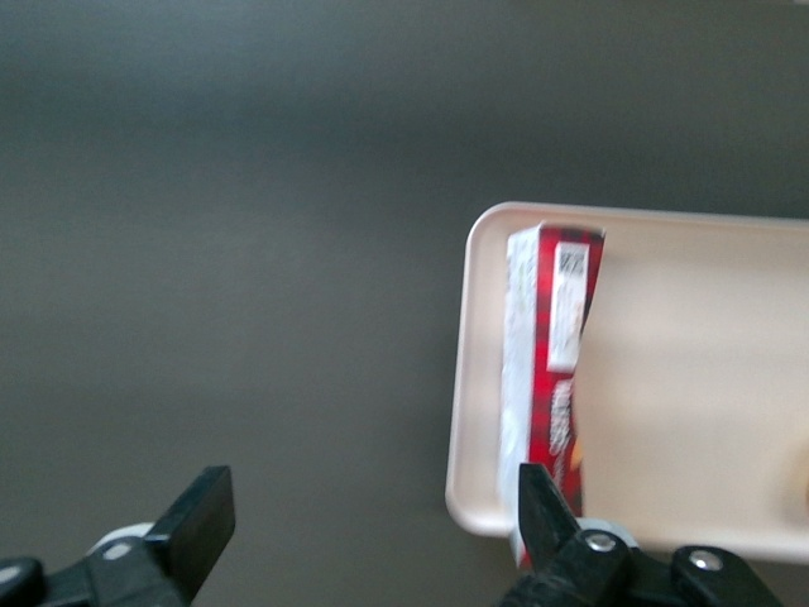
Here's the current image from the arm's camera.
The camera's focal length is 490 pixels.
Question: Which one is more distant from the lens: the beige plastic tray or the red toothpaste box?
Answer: The beige plastic tray

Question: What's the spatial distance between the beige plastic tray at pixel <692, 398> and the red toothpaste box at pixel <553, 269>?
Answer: 201 millimeters

